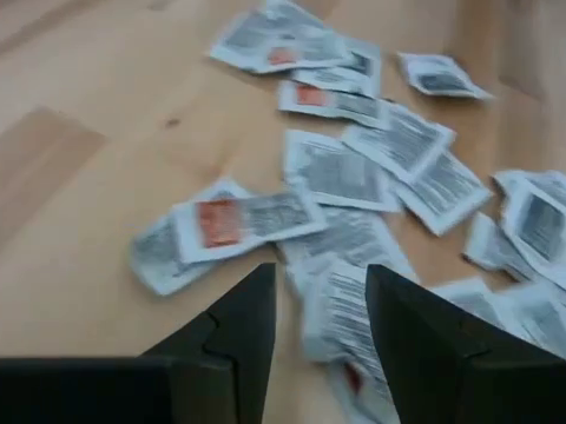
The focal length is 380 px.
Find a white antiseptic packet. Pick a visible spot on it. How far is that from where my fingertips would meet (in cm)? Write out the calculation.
Where the fingertips would meet: at (322, 277), depth ≈ 10.9 cm
White antiseptic packet: at (223, 227), depth ≈ 15.7 cm
Forward = object depth - fingertip depth = 15.7 - 10.9 = 4.8 cm
Right of the fingertips ≈ -3.6 cm
Down from the fingertips ≈ -1.2 cm
Total distance = √(forward² + right² + down²) = √(4.8² + (-3.6)² + (-1.2)²) = 6.1 cm
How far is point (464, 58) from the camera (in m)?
0.283
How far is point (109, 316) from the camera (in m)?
0.130
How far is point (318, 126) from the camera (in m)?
0.204
